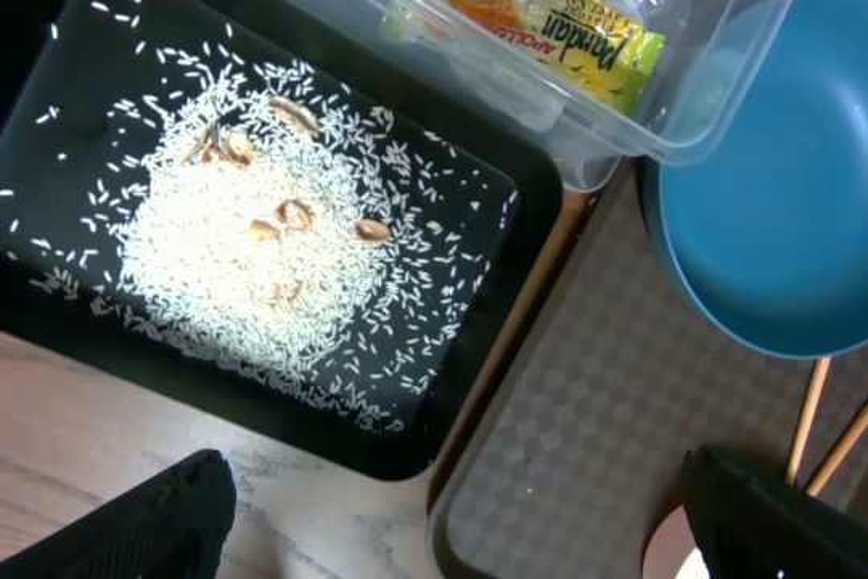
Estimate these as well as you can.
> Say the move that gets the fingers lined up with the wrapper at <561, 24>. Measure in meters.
Move 0.055 m to the right and 0.077 m up.
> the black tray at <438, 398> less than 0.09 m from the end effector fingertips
no
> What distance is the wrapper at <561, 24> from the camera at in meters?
The wrapper at <561, 24> sits about 0.262 m away.
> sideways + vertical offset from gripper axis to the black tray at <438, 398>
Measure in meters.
To center the black tray at <438, 398> on the tool axis, the gripper moves 0.009 m to the left and 0.116 m down.
